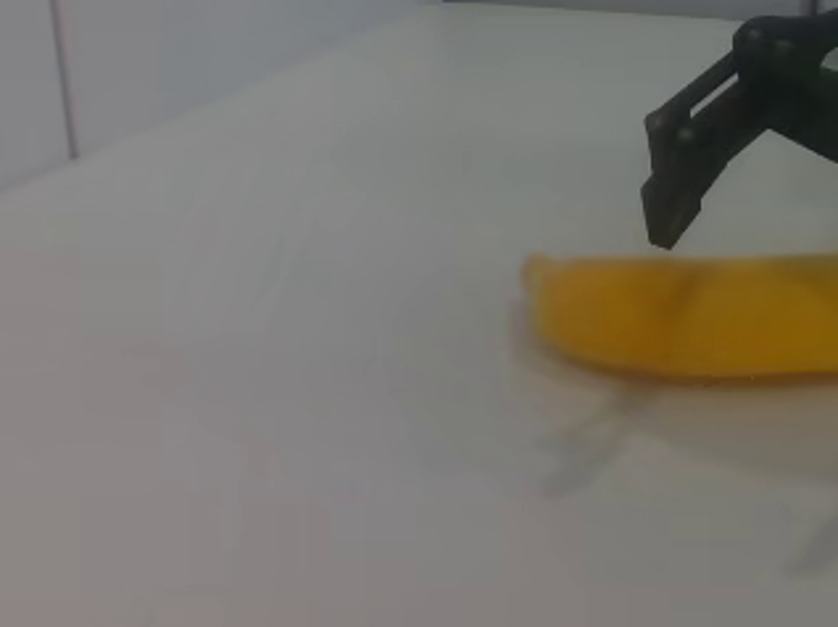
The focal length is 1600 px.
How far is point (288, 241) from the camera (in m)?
0.62
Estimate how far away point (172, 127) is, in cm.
77.8
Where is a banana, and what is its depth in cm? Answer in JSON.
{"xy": [712, 314], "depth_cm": 49.1}
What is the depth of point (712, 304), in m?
0.49
